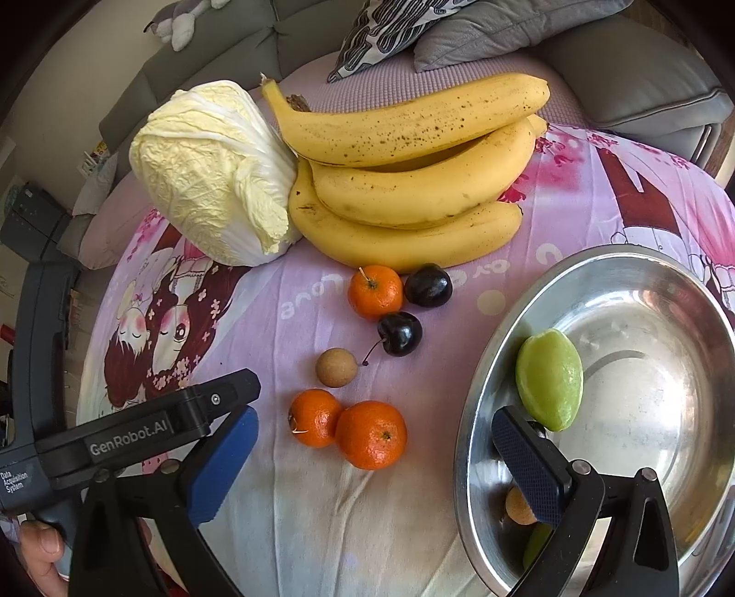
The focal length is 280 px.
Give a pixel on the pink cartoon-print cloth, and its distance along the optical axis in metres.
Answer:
[293, 528], 0.155 metres

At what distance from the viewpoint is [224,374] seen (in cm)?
21.6

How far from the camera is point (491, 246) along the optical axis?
0.179 m

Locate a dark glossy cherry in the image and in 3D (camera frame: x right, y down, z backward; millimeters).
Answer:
(428, 285), at (34, -24, -170)

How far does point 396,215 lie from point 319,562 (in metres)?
0.234

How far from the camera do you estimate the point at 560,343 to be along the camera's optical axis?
12.0 cm

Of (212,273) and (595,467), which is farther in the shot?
(212,273)

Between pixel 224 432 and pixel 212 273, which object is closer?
pixel 224 432

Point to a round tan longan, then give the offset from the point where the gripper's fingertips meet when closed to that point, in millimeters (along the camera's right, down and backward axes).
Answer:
[336, 367], offset (-23, -10, -41)

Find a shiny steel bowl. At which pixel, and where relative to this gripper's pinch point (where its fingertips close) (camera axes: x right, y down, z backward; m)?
(468,413), offset (0.045, 0.007, 0.003)

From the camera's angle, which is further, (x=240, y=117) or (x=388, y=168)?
(x=388, y=168)

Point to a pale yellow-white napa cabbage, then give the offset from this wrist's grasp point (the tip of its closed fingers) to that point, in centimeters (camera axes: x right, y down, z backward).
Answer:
[216,174], offset (-9.1, -12.2, 0.1)

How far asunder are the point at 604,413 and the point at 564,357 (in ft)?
0.199

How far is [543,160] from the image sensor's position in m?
0.197

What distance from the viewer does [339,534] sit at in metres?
0.146

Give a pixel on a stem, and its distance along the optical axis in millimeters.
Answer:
(372,286), 174 millimeters

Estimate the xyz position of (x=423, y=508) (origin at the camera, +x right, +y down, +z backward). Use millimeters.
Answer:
(30, 109, -140)

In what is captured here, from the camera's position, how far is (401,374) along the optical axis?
0.174 meters

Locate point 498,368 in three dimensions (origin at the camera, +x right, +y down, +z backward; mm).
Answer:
(64, 23, -132)

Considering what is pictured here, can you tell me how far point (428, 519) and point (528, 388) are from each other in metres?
0.096

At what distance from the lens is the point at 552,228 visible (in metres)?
0.174

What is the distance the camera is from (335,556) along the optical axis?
0.457 feet

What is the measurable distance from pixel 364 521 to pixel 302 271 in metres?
0.190
